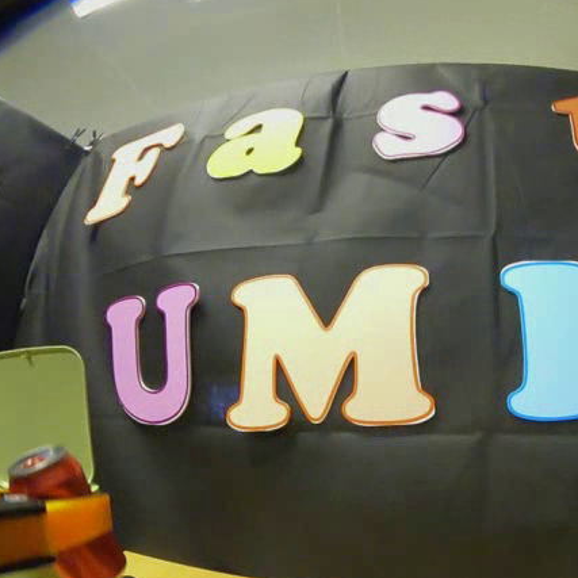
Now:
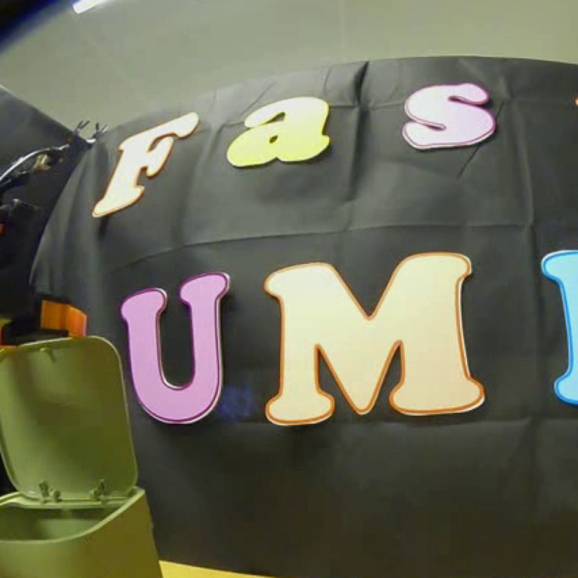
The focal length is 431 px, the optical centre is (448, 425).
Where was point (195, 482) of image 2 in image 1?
[167, 482]
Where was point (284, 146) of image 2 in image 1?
[259, 158]
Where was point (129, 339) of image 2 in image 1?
[112, 343]
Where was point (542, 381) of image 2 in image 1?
[495, 394]
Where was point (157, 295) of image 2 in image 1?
[137, 303]
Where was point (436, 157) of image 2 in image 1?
[404, 167]
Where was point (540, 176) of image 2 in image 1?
[507, 185]
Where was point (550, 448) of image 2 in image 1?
[501, 463]
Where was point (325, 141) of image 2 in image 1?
[298, 153]
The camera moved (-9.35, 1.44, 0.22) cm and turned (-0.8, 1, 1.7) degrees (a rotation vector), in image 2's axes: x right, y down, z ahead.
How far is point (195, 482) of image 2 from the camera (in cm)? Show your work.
Same point in image 1: (167, 482)
Lens distortion: too large to triangulate
Depth: about 70.4 cm
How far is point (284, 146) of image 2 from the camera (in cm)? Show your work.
Same point in image 1: (259, 158)
Lens distortion: too large to triangulate
Depth: about 68.5 cm
